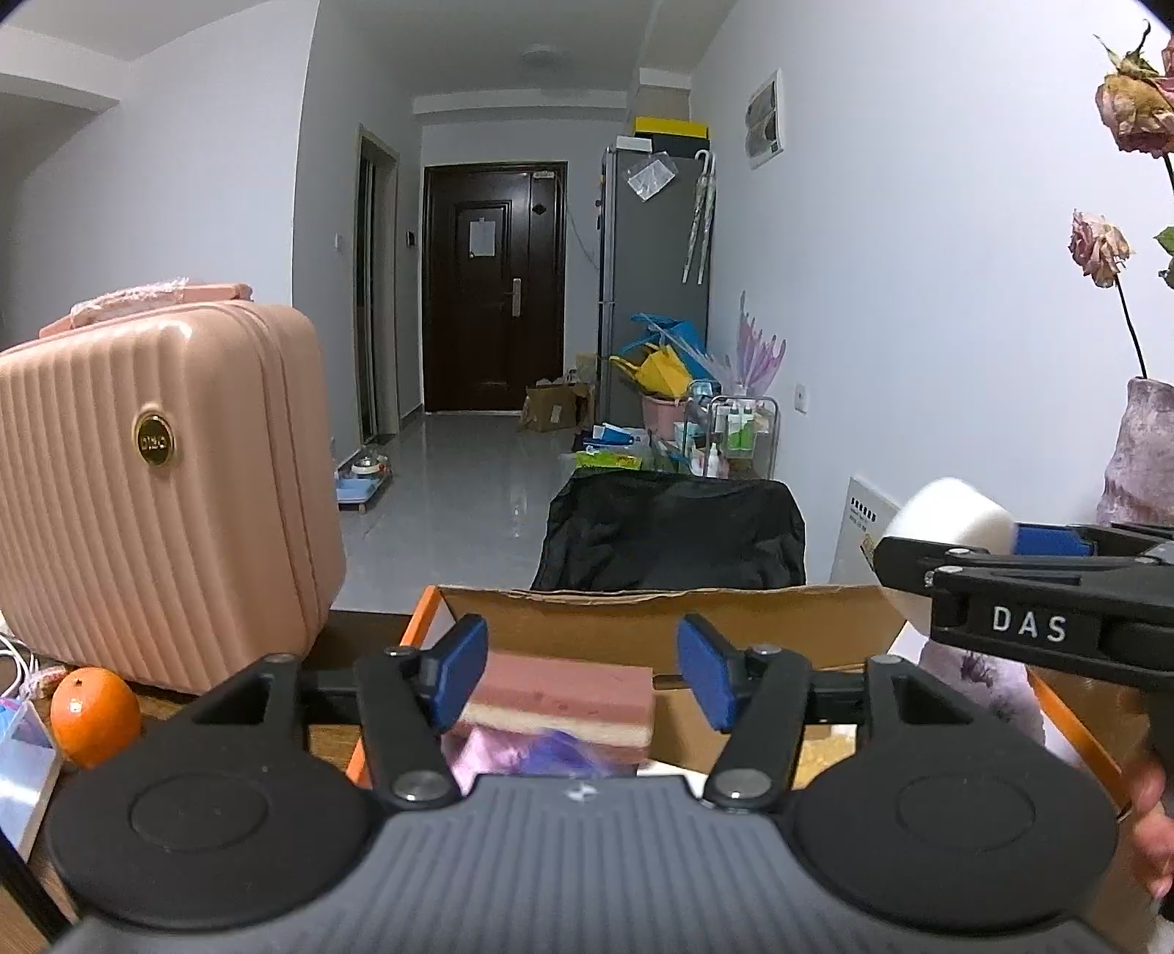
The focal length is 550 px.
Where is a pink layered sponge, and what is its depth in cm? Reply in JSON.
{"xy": [566, 698], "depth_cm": 24.5}
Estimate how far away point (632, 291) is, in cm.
263.4
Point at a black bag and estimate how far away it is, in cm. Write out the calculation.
Pixel: (676, 529)
Edge pixels: (546, 529), (804, 533)
Size in the image = sqrt((804 - 546)^2 + (533 - 529)^2) = 258 px
Actual size: about 49.7 cm
Depth = focal length * actual size / size in the image = 550 * 49.7 / 258 = 105.9 cm
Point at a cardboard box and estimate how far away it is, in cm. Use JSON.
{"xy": [661, 617], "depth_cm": 31.7}
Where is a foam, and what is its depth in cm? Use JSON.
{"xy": [947, 514], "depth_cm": 16.5}
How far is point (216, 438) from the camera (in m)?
0.216
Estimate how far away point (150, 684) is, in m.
0.256
